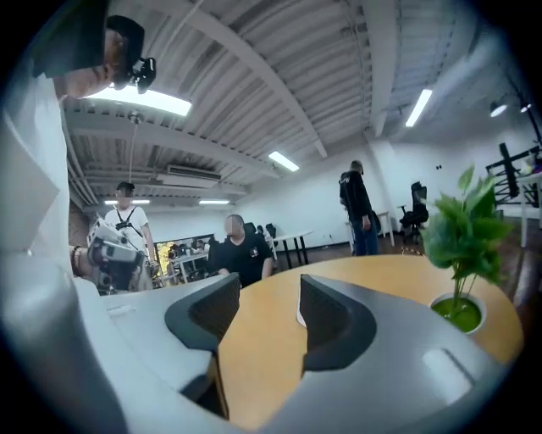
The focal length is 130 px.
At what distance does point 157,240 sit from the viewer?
360.1cm

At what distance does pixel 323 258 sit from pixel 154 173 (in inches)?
182.86

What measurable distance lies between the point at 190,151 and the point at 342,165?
13.265 ft

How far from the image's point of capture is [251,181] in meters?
5.245

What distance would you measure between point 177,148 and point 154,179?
4.214ft

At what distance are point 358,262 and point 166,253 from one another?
5.409 meters

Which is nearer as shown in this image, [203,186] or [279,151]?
[279,151]

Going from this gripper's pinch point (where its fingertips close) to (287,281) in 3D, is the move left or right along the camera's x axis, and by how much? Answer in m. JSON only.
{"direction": "right", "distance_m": 0.104}

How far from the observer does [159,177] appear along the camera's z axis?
7.878ft

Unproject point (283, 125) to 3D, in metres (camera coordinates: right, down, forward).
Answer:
(0.293, -1.965, 2.495)

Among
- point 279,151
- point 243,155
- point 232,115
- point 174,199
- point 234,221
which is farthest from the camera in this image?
point 174,199

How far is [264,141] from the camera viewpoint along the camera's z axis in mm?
2971

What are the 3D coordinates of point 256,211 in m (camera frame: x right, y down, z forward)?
(-0.576, -0.090, 5.253)

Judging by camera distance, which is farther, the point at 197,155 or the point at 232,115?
the point at 197,155

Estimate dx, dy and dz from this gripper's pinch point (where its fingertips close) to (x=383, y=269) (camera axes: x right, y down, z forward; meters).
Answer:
(0.558, 0.218, 0.366)

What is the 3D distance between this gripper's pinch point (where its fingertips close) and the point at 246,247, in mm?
1303

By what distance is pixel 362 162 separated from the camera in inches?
125.52

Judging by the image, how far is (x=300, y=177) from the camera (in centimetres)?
426.2

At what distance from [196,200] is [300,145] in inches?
168.84

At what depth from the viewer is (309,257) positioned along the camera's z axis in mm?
3445

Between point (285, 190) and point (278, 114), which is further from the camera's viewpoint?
point (285, 190)

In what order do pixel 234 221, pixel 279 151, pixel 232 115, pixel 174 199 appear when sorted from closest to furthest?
pixel 234 221, pixel 232 115, pixel 279 151, pixel 174 199

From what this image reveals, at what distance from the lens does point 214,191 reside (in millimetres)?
4439

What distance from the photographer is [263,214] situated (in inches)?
199.69

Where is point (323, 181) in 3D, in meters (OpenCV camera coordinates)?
(1.719, -1.017, 3.838)

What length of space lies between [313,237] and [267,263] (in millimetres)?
3160

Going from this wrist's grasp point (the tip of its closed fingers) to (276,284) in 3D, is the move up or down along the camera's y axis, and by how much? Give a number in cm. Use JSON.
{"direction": "down", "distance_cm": 34.2}
